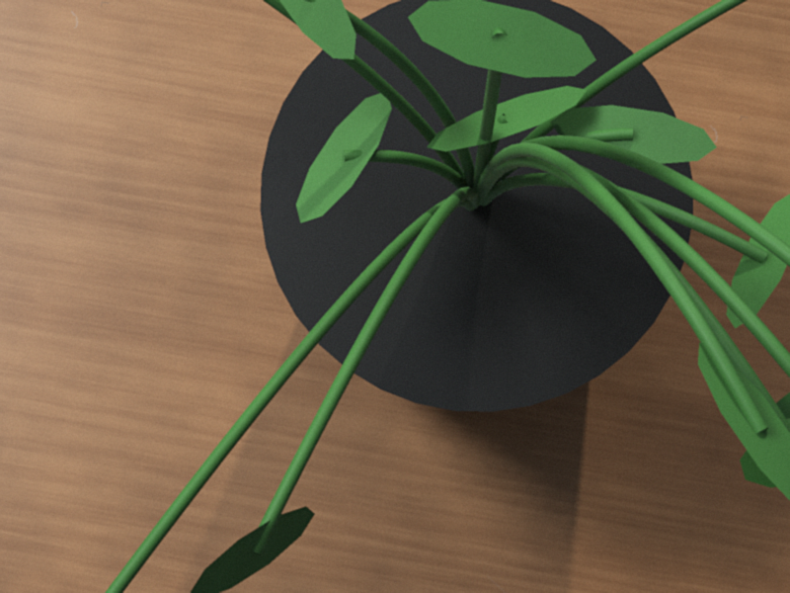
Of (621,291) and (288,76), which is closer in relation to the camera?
(621,291)

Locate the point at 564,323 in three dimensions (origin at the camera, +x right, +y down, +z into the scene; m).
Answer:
(0.058, 0.009, 0.931)

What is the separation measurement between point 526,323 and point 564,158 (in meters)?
0.21

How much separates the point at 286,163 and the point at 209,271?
0.460 ft

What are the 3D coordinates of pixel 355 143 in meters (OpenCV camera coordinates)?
(-0.012, -0.048, 0.864)

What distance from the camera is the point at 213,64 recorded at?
108.5 centimetres

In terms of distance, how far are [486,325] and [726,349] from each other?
262mm

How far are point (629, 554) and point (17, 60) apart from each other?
0.31m

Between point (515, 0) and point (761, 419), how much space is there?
0.34 metres

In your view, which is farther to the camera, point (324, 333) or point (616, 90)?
point (616, 90)

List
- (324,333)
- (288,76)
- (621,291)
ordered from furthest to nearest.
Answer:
1. (288,76)
2. (621,291)
3. (324,333)

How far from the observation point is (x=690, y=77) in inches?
42.69

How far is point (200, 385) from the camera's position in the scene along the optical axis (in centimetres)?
106.4

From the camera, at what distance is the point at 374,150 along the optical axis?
2.824 ft

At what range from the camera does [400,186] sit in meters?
0.94

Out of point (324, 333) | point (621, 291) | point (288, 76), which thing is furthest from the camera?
point (288, 76)

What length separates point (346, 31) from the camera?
0.79 m

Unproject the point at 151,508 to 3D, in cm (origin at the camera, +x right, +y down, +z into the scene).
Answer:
(-9.5, 8.2, 105.6)

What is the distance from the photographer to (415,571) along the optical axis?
1.05 m

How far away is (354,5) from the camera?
3.573 ft

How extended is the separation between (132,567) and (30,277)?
351 mm

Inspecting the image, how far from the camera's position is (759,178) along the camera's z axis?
1077 mm
